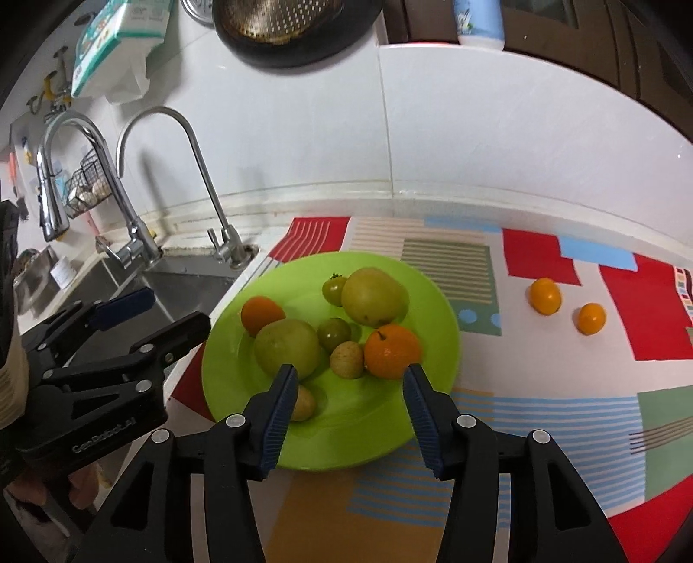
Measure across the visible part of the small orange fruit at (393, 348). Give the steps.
True size ~ 4.0 cm
Endpoints: (368, 370), (412, 333)
Size in pixels = sqrt((412 - 368)**2 + (370 - 333)**2) = 57 px
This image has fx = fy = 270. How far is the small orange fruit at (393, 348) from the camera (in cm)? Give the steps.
Depth = focal length * true size / size in pixels = 270 * 4.0 / 57 = 18.9 cm
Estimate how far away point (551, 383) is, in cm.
16.5
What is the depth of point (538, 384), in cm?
16.8
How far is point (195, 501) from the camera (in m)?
0.131
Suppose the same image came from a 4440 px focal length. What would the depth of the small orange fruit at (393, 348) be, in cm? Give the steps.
Depth = focal length * true size / size in pixels = 4440 * 4.0 / 57 = 311.6 cm
